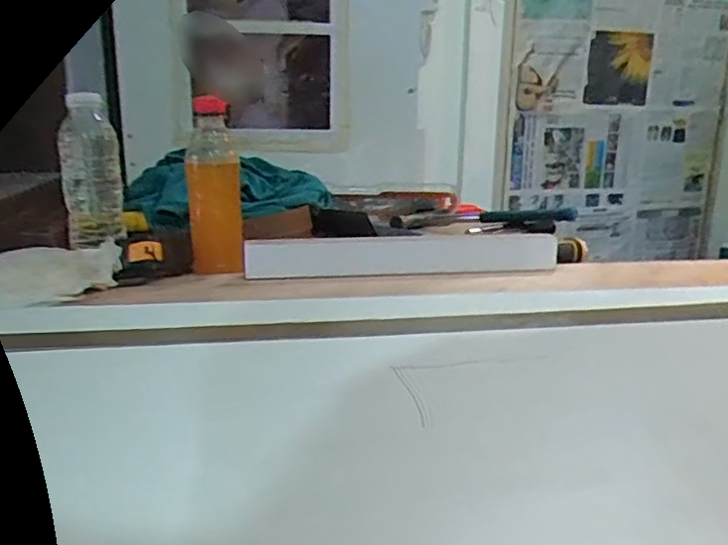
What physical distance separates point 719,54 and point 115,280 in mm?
2531

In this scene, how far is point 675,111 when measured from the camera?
8.020 feet

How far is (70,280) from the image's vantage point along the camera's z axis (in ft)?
1.92

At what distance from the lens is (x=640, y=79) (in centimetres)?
239.1

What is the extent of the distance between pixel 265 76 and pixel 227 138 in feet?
0.43

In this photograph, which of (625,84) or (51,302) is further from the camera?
(625,84)

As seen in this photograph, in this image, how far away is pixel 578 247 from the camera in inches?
27.96

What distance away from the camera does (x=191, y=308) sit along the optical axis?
583 millimetres

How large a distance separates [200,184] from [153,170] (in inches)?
9.87

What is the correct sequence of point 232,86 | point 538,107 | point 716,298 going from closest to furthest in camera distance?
point 716,298 → point 232,86 → point 538,107

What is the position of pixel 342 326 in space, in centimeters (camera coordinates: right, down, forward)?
(-1.4, 3.7, 43.1)

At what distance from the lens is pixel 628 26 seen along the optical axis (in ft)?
7.60

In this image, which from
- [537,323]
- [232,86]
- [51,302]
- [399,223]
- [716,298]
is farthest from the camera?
[232,86]

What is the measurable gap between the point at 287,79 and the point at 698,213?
2028 mm

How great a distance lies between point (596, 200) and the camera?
8.312 feet

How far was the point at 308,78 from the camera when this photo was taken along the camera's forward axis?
46.35 inches

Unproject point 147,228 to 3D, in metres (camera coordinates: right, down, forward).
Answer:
(-0.257, -0.052, 0.751)

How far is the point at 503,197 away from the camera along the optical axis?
2542mm

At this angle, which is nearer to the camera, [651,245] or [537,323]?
[537,323]

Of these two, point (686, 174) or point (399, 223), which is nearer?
point (399, 223)

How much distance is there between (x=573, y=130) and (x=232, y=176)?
6.808 feet

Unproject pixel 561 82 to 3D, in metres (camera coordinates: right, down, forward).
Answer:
(0.737, -0.707, 2.360)

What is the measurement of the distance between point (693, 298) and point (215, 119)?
87.3 centimetres
